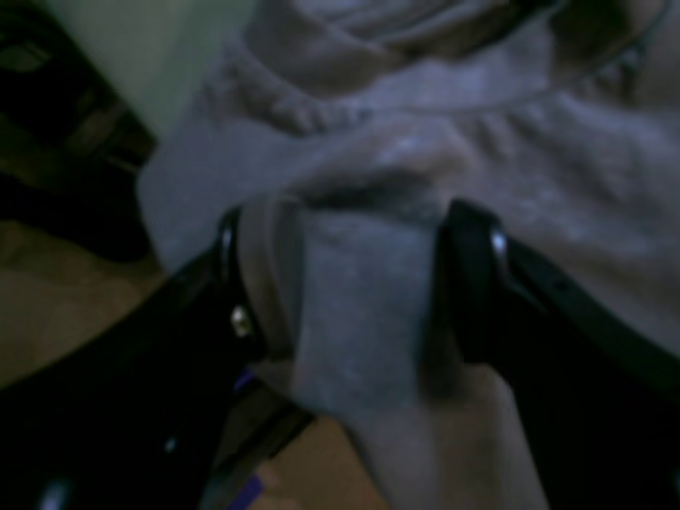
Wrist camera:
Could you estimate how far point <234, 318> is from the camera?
4 in
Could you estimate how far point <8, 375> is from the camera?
43 in
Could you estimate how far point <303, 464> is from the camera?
36 in
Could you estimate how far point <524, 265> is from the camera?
3 in
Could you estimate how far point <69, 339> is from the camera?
42 in
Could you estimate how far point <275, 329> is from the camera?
4 in
